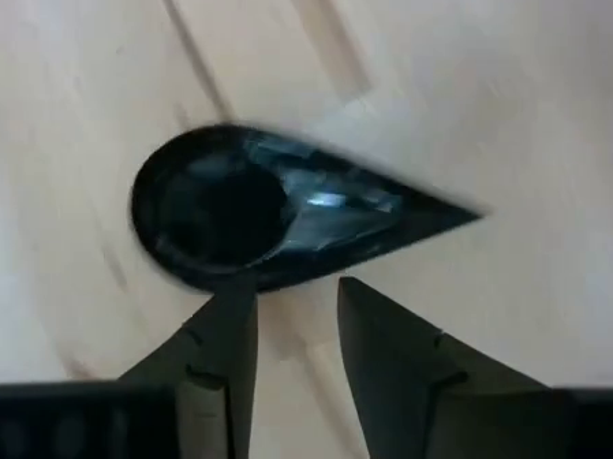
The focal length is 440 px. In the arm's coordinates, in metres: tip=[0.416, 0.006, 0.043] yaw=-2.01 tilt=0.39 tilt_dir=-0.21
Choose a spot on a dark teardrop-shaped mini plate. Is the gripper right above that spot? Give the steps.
Dark teardrop-shaped mini plate: pixel (272, 213)
Spot straight below the gripper: (303, 281)
Error right in the picture ≈ -0.009 m
Error up in the picture ≈ 0.021 m
Picture right, in the arm's axes = (cos(yaw), sin(yaw)) = (cos(-2.01), sin(-2.01)) = (-0.425, -0.905)
Picture up, in the arm's axes = (-sin(yaw), cos(yaw)) = (0.905, -0.425)
Move = error right · picture right + error up · picture up = -0.009 · (-0.425, -0.905) + 0.021 · (0.905, -0.425) = (0.023, -0.001) m
Target = tip + move = (0.416, 0.006) + (0.023, -0.001) = (0.439, 0.005) m
Length of the move = √(0.023² + (-0.001)²) = 0.023 m
Lined up (within 0.02 m)? 0.023 ≥ 0.02, so no
